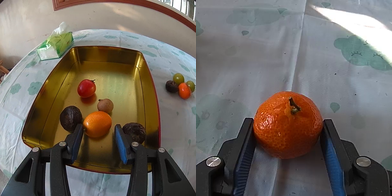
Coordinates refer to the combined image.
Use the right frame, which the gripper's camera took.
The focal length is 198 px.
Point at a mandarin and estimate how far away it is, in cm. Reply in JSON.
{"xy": [288, 125], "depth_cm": 9.7}
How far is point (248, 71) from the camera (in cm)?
15.9
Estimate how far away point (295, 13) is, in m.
0.213
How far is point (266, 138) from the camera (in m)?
0.100
